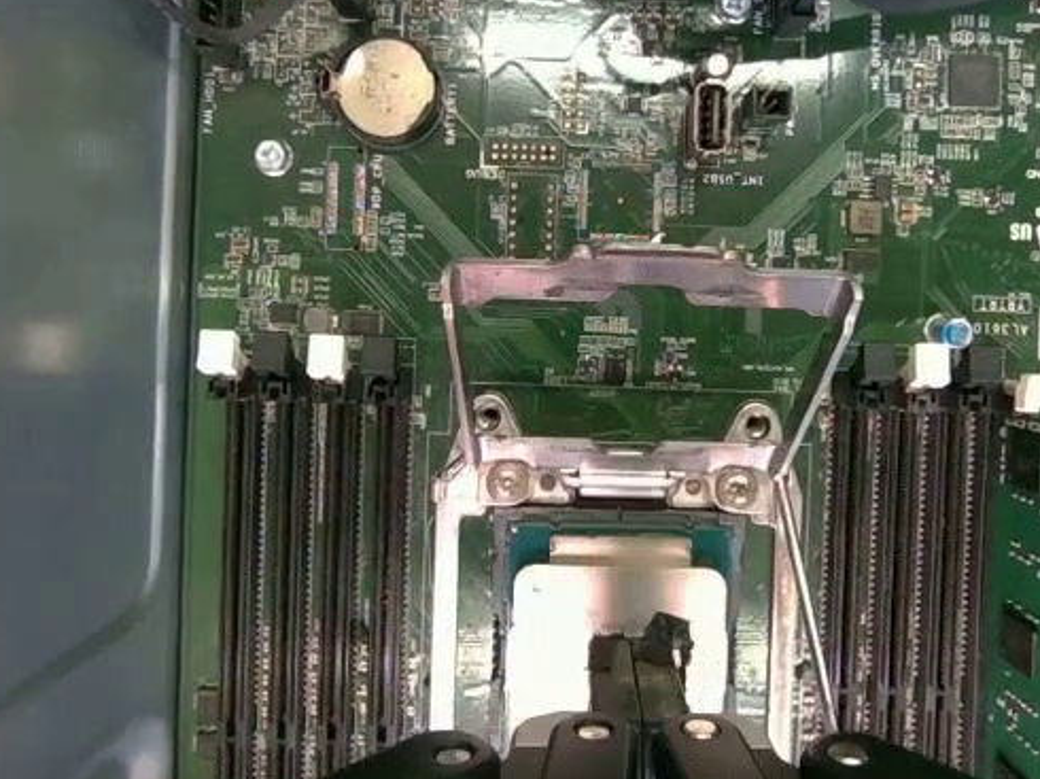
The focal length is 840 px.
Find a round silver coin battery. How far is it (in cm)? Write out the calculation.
Pixel: (387, 88)
Edge pixels: (342, 45), (428, 131)
Apparent size = √((428 - 342)² + (131 - 45)²) = 122 px
Real size ≈ 2.4 cm
Depth = focal length · real size / apparent size = 840 · 2.4 / 122 = 16.5 cm
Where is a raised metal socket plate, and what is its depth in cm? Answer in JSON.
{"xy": [650, 279], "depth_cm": 16.8}
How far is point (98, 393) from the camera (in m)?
0.147
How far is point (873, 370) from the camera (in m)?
0.160
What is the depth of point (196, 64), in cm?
17.4
